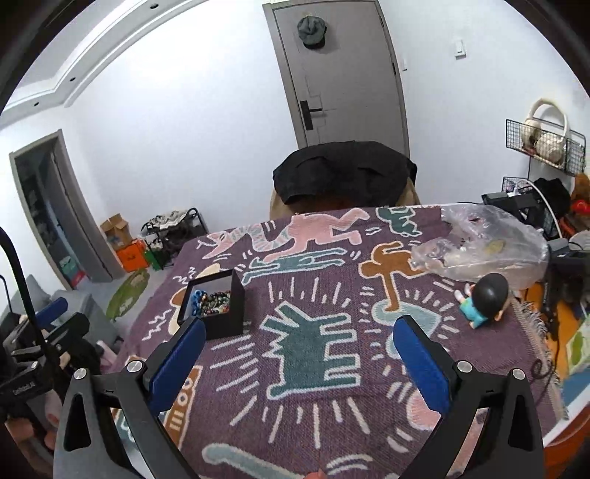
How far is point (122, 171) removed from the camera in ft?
5.54

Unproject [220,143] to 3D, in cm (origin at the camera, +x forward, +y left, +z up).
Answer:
(160.6, 62.7, 88.7)

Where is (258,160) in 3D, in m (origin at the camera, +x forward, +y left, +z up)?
(1.690, 0.317, 0.745)

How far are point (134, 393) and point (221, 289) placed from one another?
40.7cm

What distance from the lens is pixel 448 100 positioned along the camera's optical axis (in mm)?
790

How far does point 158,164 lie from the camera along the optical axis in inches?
66.22

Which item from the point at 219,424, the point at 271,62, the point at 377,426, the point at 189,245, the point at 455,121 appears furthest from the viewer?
the point at 271,62

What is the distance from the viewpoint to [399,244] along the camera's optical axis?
46.6 centimetres

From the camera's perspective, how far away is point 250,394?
268 millimetres

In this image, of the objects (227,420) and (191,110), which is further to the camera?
(191,110)

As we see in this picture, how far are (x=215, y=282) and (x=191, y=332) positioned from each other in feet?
1.18

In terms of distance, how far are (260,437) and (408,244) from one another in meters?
0.46

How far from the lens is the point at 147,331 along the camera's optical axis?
39.9cm

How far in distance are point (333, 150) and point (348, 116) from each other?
100.6 cm

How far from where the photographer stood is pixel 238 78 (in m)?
1.30

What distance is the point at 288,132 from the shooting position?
61.13 inches

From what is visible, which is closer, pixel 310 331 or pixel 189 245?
pixel 310 331

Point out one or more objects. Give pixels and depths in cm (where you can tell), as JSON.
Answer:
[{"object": "little doll", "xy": [483, 302], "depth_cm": 22.7}, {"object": "clear plastic bag", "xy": [483, 243]}]
